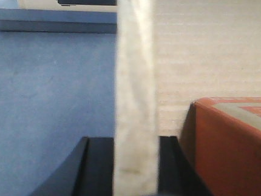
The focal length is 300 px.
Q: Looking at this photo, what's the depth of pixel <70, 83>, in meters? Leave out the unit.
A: 0.731
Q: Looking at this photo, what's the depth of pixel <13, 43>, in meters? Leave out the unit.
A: 0.806
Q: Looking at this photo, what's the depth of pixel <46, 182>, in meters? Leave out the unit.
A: 0.082
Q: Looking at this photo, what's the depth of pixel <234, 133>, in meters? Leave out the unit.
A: 0.184
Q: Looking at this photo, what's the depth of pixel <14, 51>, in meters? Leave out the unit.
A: 0.788
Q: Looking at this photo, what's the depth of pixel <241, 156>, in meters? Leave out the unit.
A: 0.180
